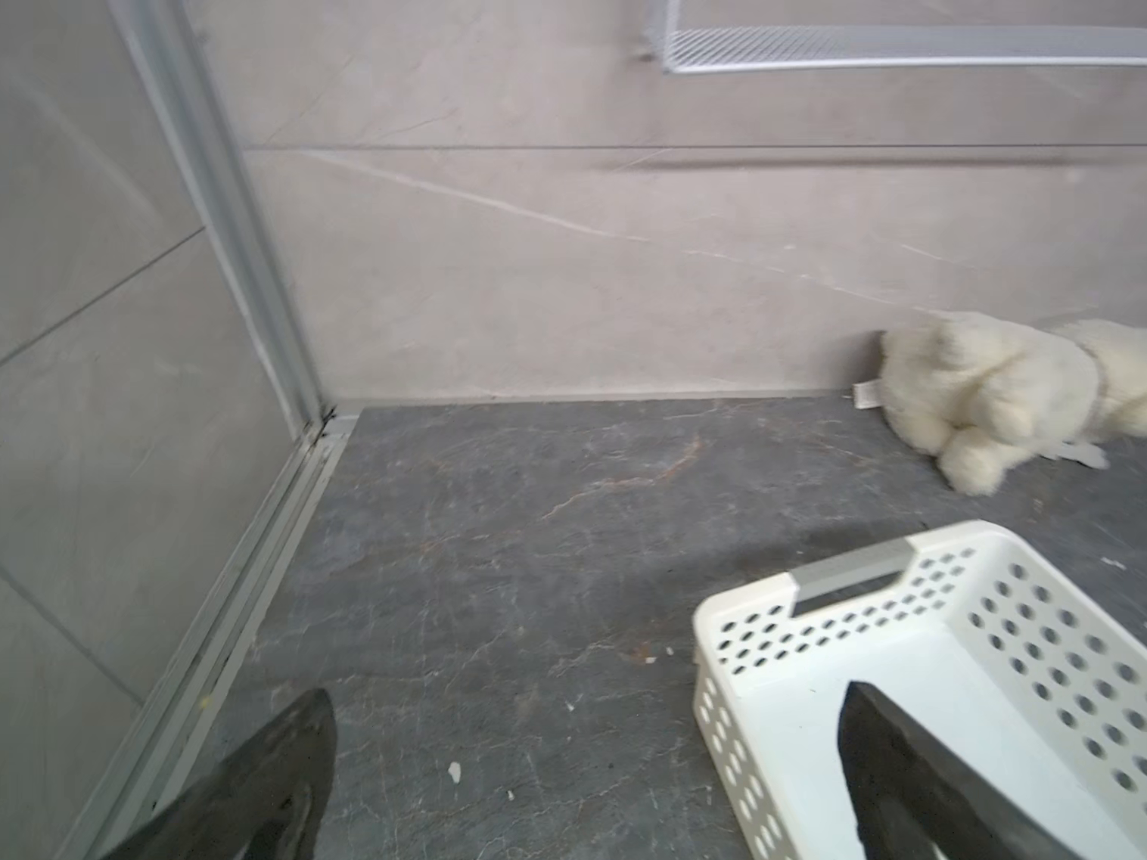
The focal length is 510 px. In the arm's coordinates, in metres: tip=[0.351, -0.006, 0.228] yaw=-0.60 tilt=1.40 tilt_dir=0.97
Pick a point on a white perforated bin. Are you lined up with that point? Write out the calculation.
White perforated bin: at (980, 641)
Spot straight below the gripper: below the image
Gap right in the image ≈ 0.251 m
Gap up in the image ≈ 0.144 m
Image right, in the arm's axes = (cos(yaw), sin(yaw)) = (cos(-0.60), sin(-0.60)) = (0.825, -0.565)
Image up, in the arm's axes = (-sin(yaw), cos(yaw)) = (0.565, 0.825)
Move = gap right · image right + gap up · image up = 0.251 · (0.825, -0.565) + 0.144 · (0.565, 0.825) = (0.288, -0.023) m
New position = tip + move = (0.351, -0.006) + (0.288, -0.023) = (0.639, -0.029) m
Distance to move = √(0.288² + (-0.023)²) = 0.289 m
Lined up (within 0.02 m)? 0.289 ≥ 0.02, so no
